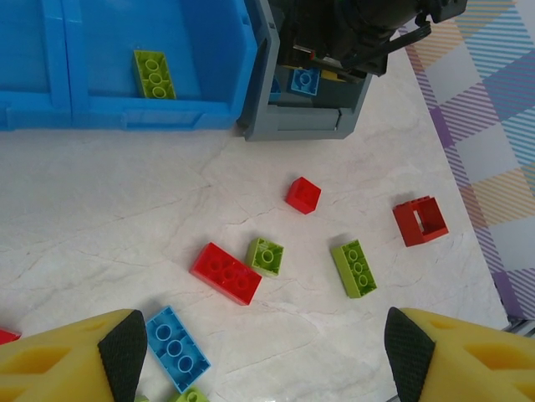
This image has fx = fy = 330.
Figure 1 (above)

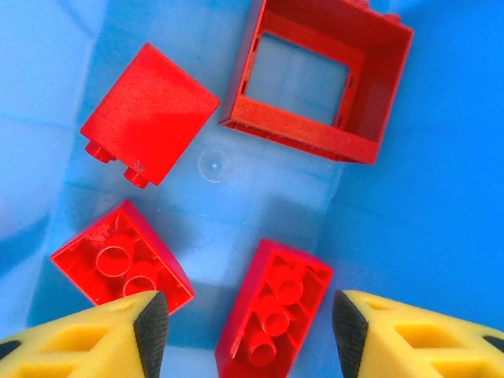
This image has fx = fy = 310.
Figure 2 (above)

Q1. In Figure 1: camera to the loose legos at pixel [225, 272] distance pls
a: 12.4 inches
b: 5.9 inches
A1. a

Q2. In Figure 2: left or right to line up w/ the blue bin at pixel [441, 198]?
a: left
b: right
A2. b

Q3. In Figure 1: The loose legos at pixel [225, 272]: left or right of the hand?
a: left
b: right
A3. a

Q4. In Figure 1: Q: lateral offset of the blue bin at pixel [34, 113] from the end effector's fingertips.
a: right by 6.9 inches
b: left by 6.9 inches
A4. b

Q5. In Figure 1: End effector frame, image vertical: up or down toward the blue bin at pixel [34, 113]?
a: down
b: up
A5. b

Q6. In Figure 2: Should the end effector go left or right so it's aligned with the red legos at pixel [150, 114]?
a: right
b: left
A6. b

